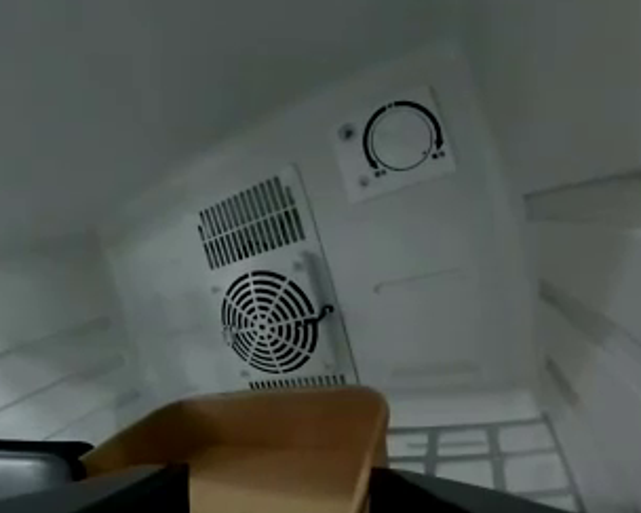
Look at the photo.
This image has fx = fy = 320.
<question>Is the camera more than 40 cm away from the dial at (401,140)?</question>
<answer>no</answer>
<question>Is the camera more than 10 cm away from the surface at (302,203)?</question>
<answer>yes</answer>
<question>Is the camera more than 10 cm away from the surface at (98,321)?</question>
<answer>yes</answer>
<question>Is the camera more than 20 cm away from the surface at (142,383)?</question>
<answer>yes</answer>
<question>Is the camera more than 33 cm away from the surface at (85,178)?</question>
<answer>no</answer>
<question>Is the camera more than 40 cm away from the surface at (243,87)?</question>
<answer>no</answer>
